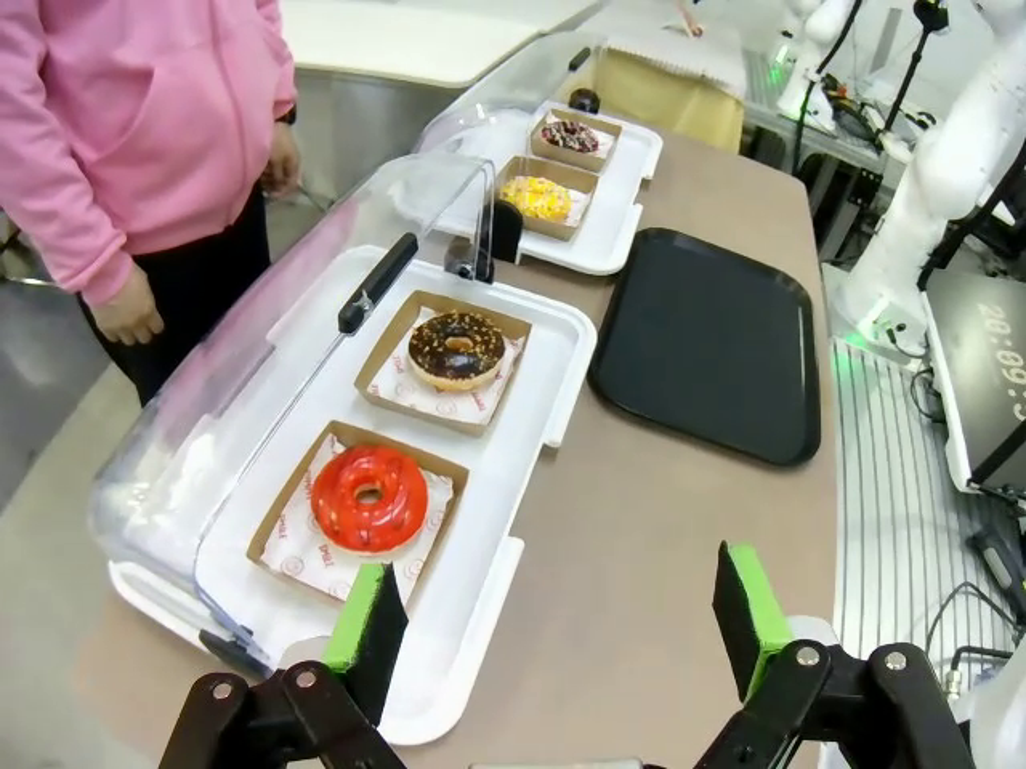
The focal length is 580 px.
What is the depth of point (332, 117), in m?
2.035
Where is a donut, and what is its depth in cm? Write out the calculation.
Position in the image: (369, 495)
Edge pixels: (311, 500), (427, 500)
Size in pixels = 427 - 311 = 116 px
Physical size ~ 9.1 cm
Distance = focal length * physical size / size in pixels = 580 * 9.1 / 116 = 45.5 cm
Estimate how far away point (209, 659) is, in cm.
36.5
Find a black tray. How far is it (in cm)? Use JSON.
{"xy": [707, 348], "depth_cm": 64.8}
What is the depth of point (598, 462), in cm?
53.0
